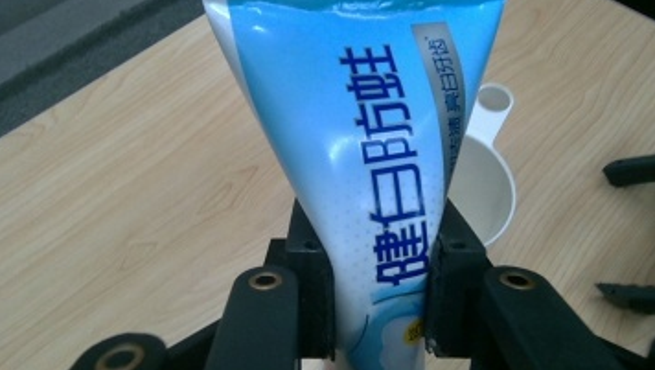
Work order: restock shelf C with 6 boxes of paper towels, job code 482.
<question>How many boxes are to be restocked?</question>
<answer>6 boxes</answer>
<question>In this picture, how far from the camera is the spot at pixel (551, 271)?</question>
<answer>roughly 0.284 meters</answer>
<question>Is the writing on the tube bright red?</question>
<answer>No, the large writing on the tube is dark blue.</answer>
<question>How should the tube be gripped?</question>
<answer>Hold it gently but firmly, since squeezing too hard could force out its contents.</answer>
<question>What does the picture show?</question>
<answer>A black gripper holds a blue and white tube with Chinese writing above a light wood-grain surface, with a white cup behind it.</answer>
